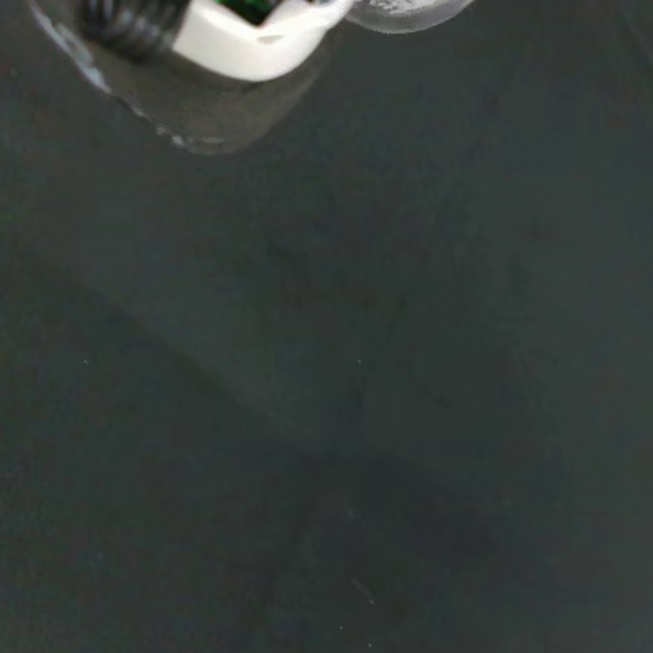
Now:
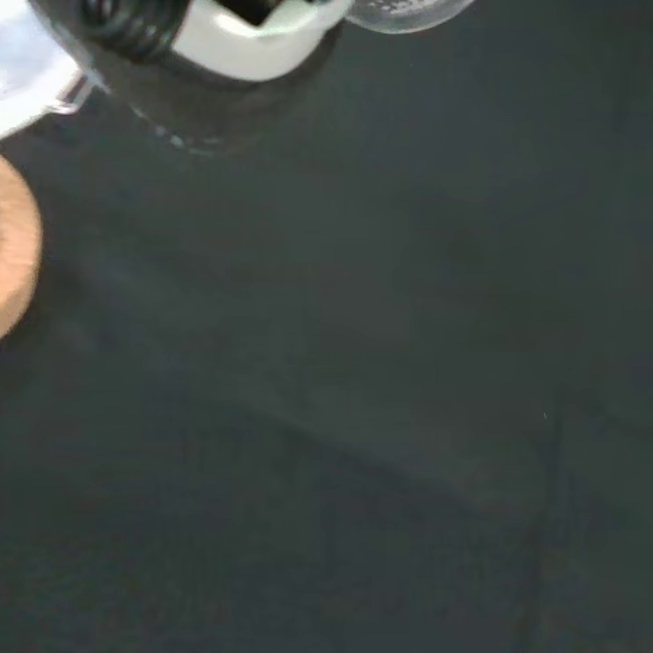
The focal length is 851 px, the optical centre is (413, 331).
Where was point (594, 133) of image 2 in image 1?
[474, 104]
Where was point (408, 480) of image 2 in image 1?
[220, 390]
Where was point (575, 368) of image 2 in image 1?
[398, 322]
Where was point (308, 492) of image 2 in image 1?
[118, 379]
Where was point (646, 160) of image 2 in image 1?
[510, 145]
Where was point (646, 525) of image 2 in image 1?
[417, 478]
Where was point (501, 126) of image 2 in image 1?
[396, 67]
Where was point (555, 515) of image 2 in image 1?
[344, 453]
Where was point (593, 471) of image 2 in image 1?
[387, 421]
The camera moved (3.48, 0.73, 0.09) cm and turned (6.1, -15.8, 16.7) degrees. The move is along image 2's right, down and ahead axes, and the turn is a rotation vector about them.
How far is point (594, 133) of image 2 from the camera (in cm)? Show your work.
Same point in image 1: (474, 104)
Lens distortion: small
Corrected for the turn = (474, 104) rotated by (-6.1, 15.8, -16.7) degrees = (655, 147)
Shift in x = 655 − 594 = 61 px
Pixels from centre = 655 − 413 = 242 px
Depth = (focal length × move right − pixels from centre × move ahead) / shift = (851 × 3.48 − 242 × 0.09) / 61 = (2961.48 − 21.78) / 61 = 2939.7 / 61 = 48.2 cm
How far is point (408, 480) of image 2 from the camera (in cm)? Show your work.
Same point in image 1: (220, 390)
Lens distortion: small
Corrected for the turn = (220, 390) rotated by (-6.1, 15.8, -16.7) degrees = (492, 498)
Shift in x = 492 − 408 = 84 px
Pixels from centre = 492 − 413 = 79 px
Depth = (focal length × move right − pixels from centre × move ahead) / shift = (851 × 3.48 − 79 × 0.09) / 84 = (2961.48 − 7.11) / 84 = 2954.37 / 84 = 35.2 cm
